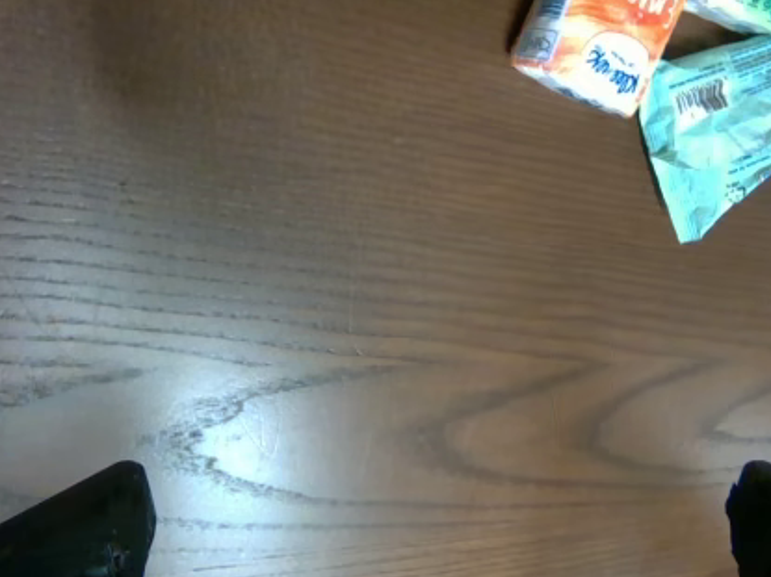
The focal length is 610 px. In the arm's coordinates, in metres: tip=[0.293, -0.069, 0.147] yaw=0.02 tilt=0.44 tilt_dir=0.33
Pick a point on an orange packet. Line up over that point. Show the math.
Orange packet: pixel (606, 10)
Where the gripper would land: (266, 249)
Gap right in the image ≈ 0.122 m
Gap up in the image ≈ 0.087 m
Image right, in the arm's axes = (cos(yaw), sin(yaw)) = (cos(0.02), sin(0.02)) = (1.000, 0.020)
Image up, in the arm's axes = (-sin(yaw), cos(yaw)) = (-0.020, 1.000)
Move = gap right * image right + gap up * image up = 0.122 * (1.000, 0.020) + 0.087 * (-0.020, 1.000) = (0.120, 0.089) m
Target = tip + move = (0.293, -0.069) + (0.120, 0.089) = (0.413, 0.020) m
Distance to move = sqrt(0.120^2 + 0.089^2) = 0.149 m
Lined up to begin with (within 0.02 m)? 0.149 >= 0.02, so no
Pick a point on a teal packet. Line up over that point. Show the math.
Teal packet: pixel (751, 108)
Where the gripper would land: (266, 249)
Gap right in the image ≈ 0.206 m
Gap up in the image ≈ 0.052 m
Image right, in the arm's axes = (cos(yaw), sin(yaw)) = (cos(0.02), sin(0.02)) = (1.000, 0.020)
Image up, in the arm's axes = (-sin(yaw), cos(yaw)) = (-0.020, 1.000)
Move = gap right * image right + gap up * image up = 0.206 * (1.000, 0.020) + 0.052 * (-0.020, 1.000) = (0.205, 0.056) m
Target = tip + move = (0.293, -0.069) + (0.205, 0.056) = (0.498, -0.013) m
Distance to move = sqrt(0.205^2 + 0.056^2) = 0.213 m
Lined up to begin with (within 0.02 m)? 0.213 >= 0.02, so no
